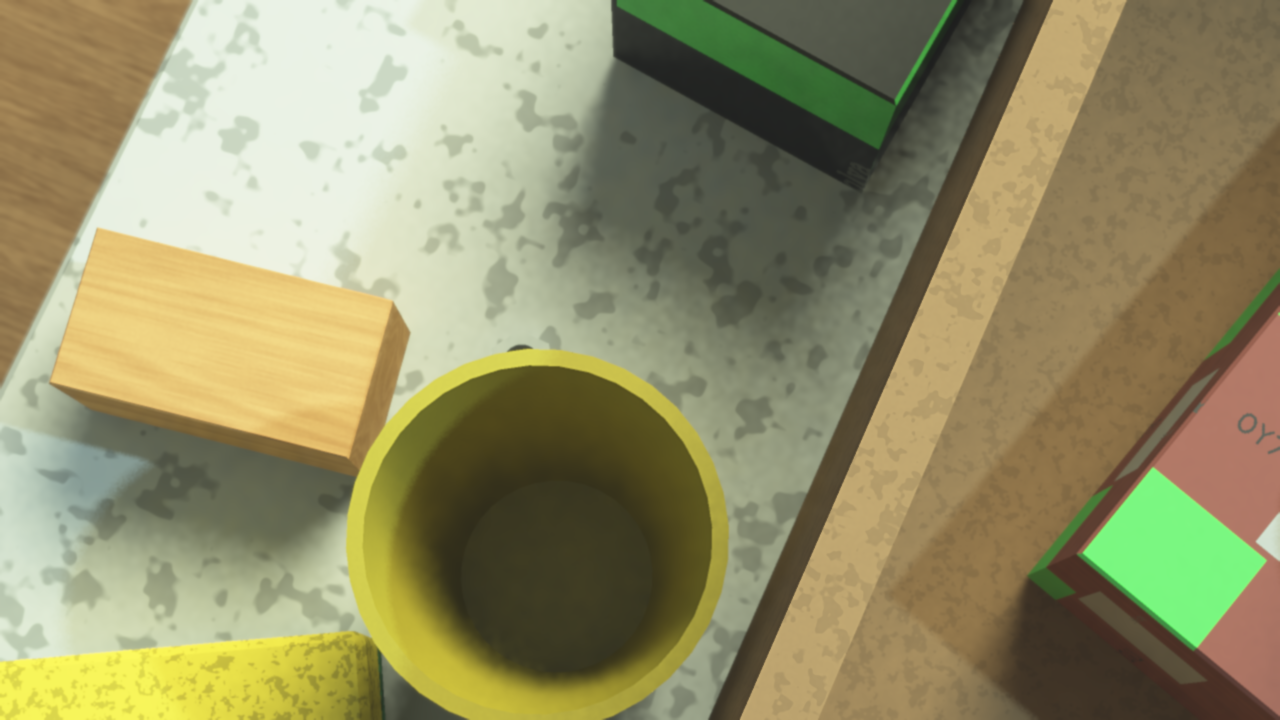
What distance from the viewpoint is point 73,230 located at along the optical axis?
4.559 feet

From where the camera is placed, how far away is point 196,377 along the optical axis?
0.435 metres

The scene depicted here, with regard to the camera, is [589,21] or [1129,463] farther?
[589,21]

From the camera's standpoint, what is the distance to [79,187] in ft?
4.577

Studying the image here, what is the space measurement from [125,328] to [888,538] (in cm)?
20.4

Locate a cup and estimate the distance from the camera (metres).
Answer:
(537, 538), 0.460 metres

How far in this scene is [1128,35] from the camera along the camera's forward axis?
48.2 centimetres

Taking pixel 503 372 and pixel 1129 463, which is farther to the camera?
pixel 1129 463

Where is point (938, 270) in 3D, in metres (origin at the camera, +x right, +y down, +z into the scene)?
(0.043, -0.013, 0.301)

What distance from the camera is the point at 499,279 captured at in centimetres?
47.5

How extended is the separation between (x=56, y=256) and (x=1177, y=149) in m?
1.042

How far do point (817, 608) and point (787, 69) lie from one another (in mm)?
164

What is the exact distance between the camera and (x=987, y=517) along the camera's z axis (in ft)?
1.515

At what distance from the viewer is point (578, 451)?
1.429ft

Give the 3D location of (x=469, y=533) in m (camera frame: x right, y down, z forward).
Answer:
(-0.037, 0.038, 0.458)

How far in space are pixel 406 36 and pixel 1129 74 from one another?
167mm

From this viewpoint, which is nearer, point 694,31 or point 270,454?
point 694,31

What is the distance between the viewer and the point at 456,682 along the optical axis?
0.383 m
